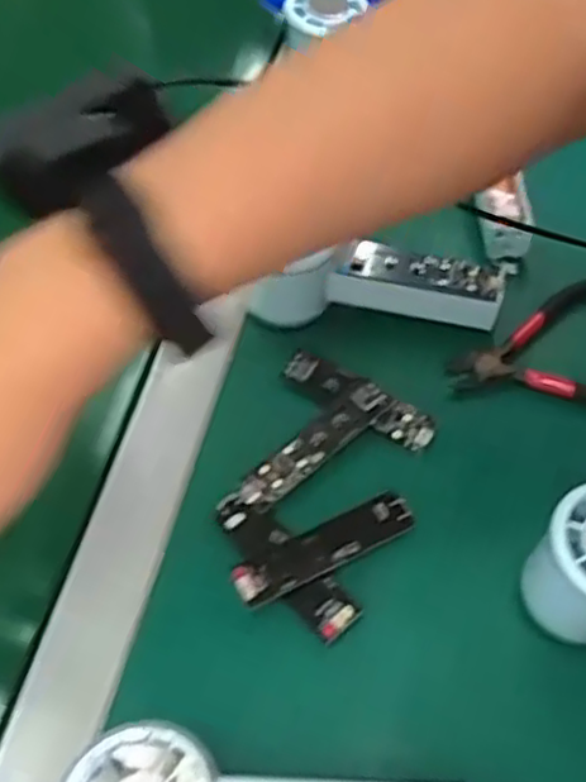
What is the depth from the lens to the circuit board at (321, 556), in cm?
38.8
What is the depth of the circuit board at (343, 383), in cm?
43.4
